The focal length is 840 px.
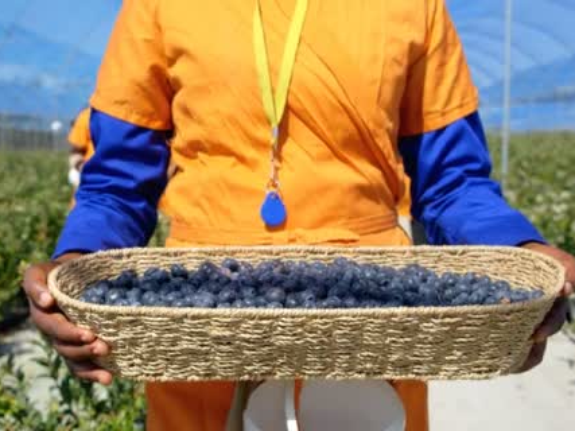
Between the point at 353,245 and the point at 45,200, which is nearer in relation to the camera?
the point at 353,245

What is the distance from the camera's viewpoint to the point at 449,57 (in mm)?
1460

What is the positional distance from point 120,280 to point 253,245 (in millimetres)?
227

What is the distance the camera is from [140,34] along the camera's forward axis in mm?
1404

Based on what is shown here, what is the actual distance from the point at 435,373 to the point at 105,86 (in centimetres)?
75

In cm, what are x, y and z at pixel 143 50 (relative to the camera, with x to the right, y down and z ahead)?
(-24, -27, 140)

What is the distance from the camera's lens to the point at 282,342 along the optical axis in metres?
1.04

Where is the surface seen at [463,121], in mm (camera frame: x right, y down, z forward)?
(310, -165, 1489)

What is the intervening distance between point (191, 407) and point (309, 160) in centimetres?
44

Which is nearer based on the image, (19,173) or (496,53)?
(19,173)

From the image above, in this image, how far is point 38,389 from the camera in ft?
14.0

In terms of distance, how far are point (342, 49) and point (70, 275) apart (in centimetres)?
54

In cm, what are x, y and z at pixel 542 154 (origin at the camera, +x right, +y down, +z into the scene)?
(428, -103, 1426)

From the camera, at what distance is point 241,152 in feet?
4.41

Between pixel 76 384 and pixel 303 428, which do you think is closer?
pixel 303 428

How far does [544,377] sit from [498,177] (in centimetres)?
560

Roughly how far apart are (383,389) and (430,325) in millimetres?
186

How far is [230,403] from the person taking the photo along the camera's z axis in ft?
4.43

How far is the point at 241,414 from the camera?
1.21 metres

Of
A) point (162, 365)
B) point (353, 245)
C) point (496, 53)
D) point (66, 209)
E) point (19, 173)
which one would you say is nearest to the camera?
point (162, 365)

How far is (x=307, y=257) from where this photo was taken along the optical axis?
4.25 feet

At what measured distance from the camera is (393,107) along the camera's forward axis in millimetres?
1395

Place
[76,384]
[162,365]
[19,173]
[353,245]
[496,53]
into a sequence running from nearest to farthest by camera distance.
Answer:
[162,365] < [353,245] < [76,384] < [19,173] < [496,53]
